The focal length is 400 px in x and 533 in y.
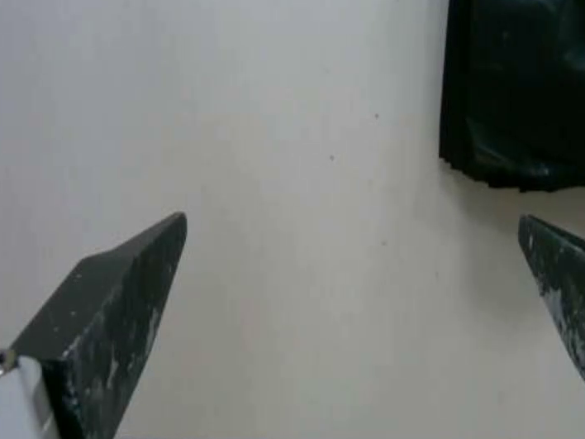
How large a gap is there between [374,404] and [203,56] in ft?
1.651

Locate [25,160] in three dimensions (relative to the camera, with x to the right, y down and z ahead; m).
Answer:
(-0.434, -0.072, 0.680)

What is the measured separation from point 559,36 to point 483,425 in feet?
1.545

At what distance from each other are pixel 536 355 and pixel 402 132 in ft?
1.139

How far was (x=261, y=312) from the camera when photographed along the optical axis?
2.225 feet

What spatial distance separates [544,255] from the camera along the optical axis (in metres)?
0.104

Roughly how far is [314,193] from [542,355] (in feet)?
1.347

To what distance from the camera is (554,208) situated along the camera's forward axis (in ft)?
1.810

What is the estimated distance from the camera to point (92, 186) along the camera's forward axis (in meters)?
0.670

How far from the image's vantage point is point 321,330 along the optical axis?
0.667 m

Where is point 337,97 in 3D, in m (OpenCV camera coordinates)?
(0.065, -0.129, 0.570)

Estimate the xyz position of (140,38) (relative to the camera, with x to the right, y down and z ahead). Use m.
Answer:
(-0.220, -0.197, 0.601)

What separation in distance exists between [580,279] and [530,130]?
472 millimetres

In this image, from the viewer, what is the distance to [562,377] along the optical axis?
0.609 meters

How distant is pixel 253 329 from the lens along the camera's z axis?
2.257 ft

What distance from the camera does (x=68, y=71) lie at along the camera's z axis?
2.069ft

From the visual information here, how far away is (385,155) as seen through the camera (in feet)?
1.895

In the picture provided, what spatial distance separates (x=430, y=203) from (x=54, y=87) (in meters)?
0.589
